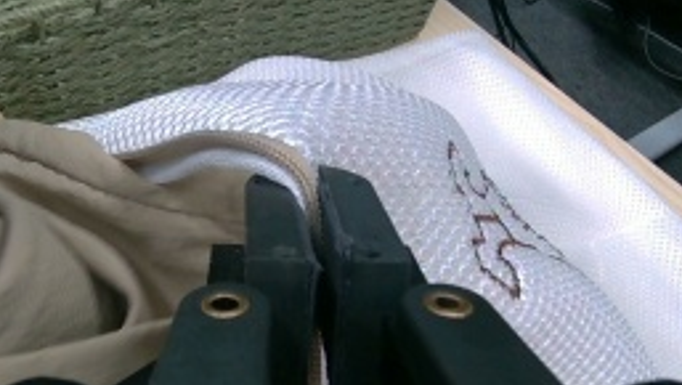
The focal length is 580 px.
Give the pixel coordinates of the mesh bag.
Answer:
(489,139)

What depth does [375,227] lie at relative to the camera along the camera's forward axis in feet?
0.292

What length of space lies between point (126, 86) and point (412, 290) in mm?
245

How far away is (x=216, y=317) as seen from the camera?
6.9cm

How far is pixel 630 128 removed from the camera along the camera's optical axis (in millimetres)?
1342

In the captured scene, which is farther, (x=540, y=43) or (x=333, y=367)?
(x=540, y=43)

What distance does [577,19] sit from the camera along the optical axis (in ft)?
5.053

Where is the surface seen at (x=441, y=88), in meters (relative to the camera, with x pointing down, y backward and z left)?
(-0.073, -0.420, -0.069)

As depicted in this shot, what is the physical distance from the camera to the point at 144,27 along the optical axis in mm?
260

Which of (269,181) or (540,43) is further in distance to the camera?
(540,43)

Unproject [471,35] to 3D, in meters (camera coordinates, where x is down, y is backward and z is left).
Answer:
(-0.121, -0.461, -0.098)

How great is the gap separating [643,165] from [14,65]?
0.390 meters

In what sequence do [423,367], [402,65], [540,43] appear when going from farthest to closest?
[540,43], [402,65], [423,367]

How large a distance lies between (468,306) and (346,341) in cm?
1.7

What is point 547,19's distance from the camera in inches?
59.71

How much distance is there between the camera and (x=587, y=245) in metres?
0.369

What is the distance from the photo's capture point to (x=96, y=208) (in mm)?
128

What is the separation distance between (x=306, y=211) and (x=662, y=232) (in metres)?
0.347
